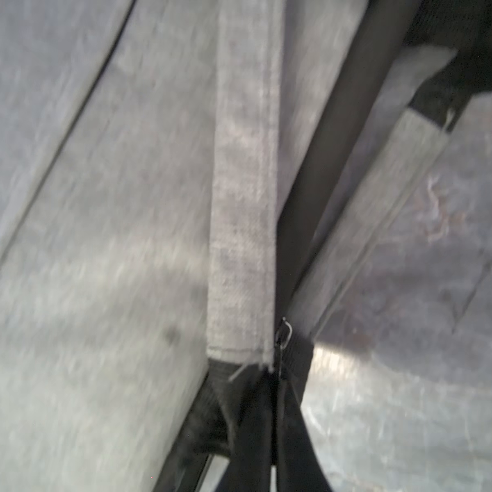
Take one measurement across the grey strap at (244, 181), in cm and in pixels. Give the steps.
Actual span ≈ 1.9 cm
Edges: (213, 181), (276, 183)
Span in the image = √((276 - 213)² + (183 - 181)²) = 63 px
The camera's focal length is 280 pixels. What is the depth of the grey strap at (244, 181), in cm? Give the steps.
Depth = focal length · actual span / span in the image = 280 · 1.9 / 63 = 8.4 cm
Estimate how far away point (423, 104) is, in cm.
9.5
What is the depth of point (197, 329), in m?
0.088
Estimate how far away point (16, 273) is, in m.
0.083
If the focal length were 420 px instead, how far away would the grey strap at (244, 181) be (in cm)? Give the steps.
Depth = focal length · actual span / span in the image = 420 · 1.9 / 63 = 12.7 cm
